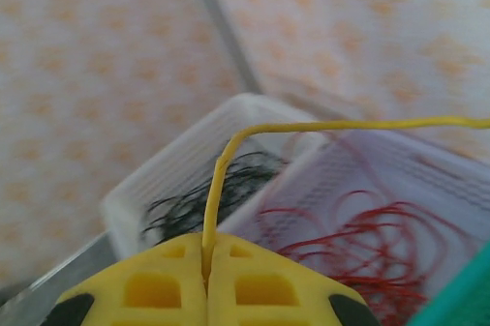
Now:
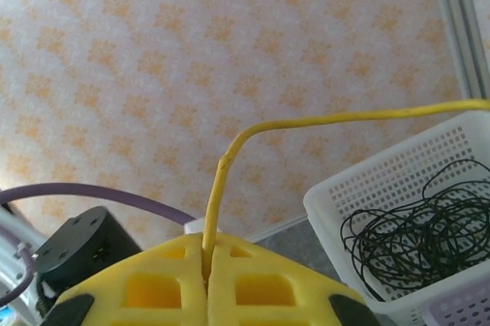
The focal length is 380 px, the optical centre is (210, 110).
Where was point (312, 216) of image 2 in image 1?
[112, 217]
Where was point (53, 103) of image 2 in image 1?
out of view
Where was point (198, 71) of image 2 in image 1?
out of view
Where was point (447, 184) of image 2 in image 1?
[229, 161]
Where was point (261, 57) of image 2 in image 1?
[46, 74]
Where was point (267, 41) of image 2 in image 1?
[49, 57]
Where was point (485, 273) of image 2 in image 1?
[229, 226]
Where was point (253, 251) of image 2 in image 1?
on the gripper
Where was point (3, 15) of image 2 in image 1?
out of view
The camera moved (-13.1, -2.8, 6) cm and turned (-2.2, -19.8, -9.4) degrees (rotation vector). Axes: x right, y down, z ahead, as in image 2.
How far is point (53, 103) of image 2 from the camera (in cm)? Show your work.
Same point in image 1: out of view, so can't triangulate
Estimated depth ≈ 73.2 cm
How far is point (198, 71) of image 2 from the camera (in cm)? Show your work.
Same point in image 1: out of view, so can't triangulate
Estimated depth ≈ 71.9 cm
